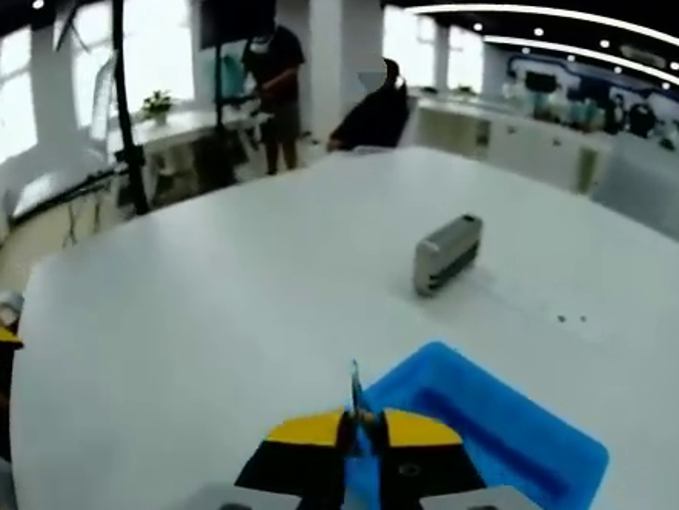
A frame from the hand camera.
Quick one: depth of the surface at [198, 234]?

52.5 cm

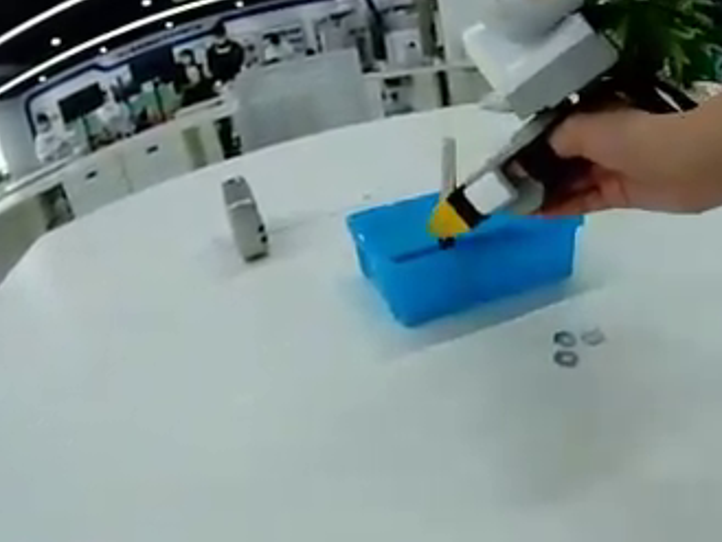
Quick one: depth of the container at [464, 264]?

32.4 cm

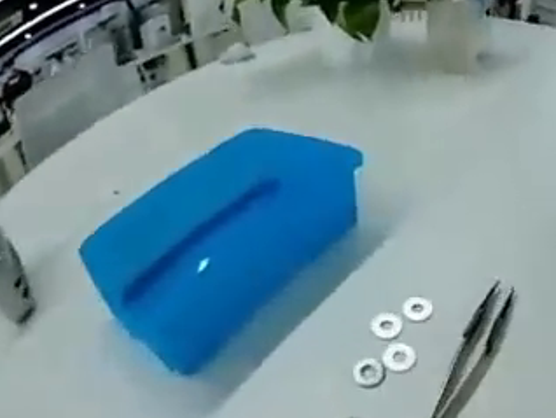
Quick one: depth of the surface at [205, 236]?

28.4 cm

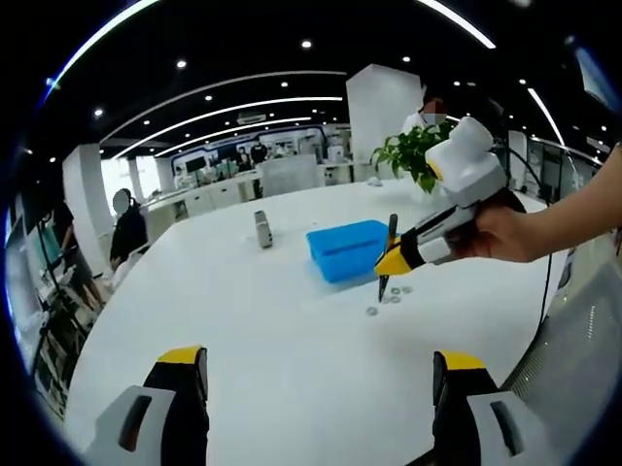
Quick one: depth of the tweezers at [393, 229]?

23.8 cm

